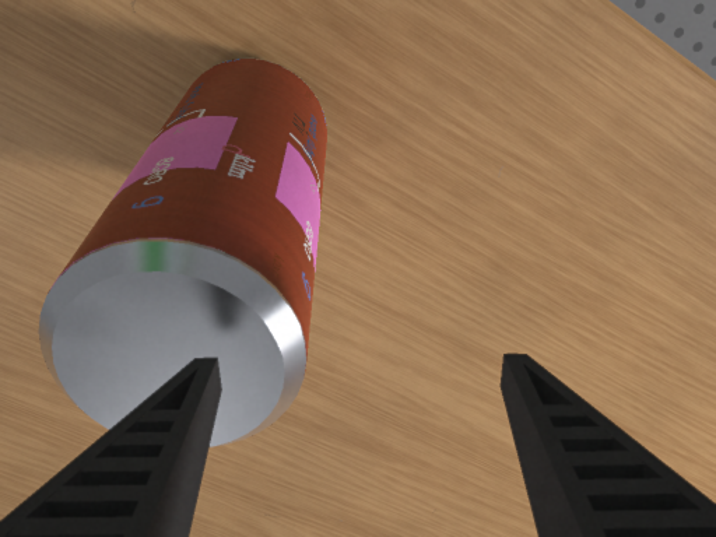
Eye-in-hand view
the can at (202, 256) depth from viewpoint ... 12 centimetres.
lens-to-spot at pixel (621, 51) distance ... 23 centimetres.
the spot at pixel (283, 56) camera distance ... 23 centimetres.
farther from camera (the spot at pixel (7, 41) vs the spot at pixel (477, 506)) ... The spot at pixel (477, 506).
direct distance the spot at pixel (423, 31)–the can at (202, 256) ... 14 centimetres.
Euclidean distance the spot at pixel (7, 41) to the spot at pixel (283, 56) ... 9 centimetres.
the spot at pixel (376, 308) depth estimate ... 29 centimetres.
